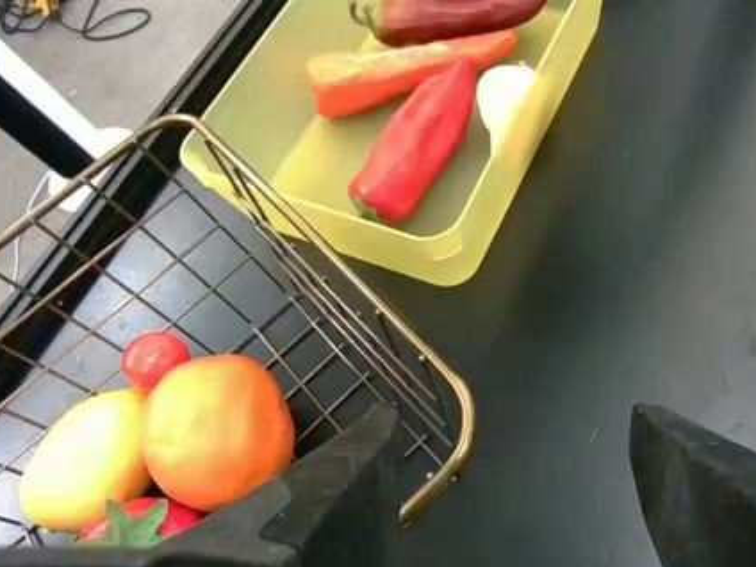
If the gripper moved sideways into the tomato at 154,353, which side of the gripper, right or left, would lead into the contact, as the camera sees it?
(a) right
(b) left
(b)
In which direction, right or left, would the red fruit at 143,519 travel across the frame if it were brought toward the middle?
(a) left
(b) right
(b)
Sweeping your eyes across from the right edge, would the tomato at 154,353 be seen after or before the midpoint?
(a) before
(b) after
(b)
